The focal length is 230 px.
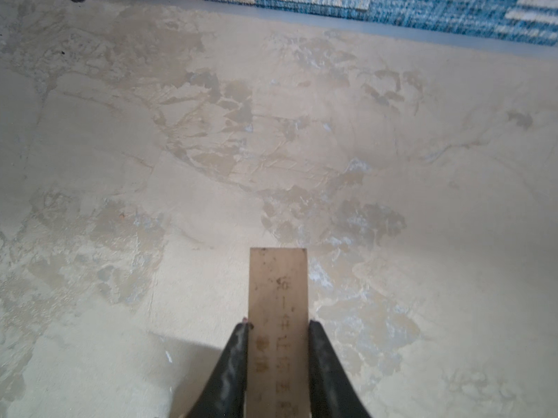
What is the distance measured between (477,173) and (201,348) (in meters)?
0.28

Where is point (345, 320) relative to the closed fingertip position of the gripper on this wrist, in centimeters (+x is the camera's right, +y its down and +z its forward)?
(5.7, 3.7, 10.1)

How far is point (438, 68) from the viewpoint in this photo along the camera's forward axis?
0.24 m

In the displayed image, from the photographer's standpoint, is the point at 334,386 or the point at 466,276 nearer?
the point at 334,386

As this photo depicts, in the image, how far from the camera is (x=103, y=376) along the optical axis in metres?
0.20

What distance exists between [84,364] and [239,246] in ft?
0.51

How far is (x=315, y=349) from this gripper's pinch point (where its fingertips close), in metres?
0.02

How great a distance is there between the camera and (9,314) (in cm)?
20.7

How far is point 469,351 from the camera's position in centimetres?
18.9

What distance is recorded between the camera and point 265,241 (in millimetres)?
211

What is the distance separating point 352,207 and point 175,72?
22.5cm

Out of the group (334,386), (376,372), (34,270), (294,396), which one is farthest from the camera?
(34,270)

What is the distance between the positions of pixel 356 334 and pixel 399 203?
0.370ft

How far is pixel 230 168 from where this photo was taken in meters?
0.23

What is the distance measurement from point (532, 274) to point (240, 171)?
0.26m

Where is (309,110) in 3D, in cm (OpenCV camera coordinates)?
(3.0, -9.2, 23.4)

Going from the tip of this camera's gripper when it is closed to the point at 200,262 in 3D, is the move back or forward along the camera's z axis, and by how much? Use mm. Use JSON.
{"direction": "forward", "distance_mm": 114}

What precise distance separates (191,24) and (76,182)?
0.20 meters

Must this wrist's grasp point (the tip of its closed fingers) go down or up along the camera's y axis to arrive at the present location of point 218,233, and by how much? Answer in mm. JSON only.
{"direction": "up", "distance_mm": 29}

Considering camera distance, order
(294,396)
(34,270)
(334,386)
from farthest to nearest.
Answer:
(34,270)
(294,396)
(334,386)

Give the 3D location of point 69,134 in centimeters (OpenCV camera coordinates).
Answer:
(-21.4, -7.1, 23.8)

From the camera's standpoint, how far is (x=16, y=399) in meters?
0.19

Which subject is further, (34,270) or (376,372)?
(34,270)

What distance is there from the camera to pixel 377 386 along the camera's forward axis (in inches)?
7.35

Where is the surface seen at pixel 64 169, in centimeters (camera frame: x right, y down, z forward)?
(-21.2, -3.7, 23.1)

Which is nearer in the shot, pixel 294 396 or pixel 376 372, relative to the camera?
pixel 294 396

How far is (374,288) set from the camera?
0.20 metres
